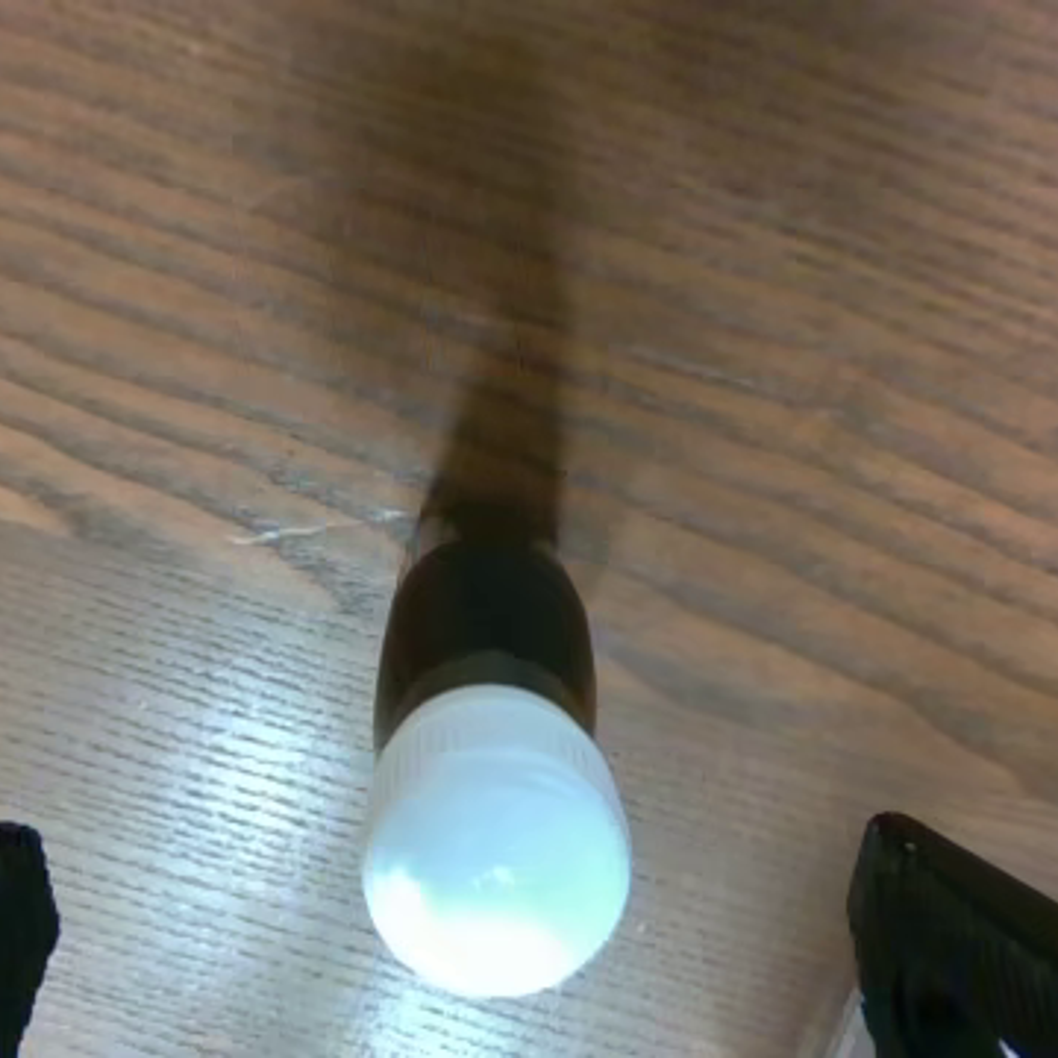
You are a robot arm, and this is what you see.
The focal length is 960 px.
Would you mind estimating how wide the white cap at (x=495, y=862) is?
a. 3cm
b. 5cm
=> a. 3cm
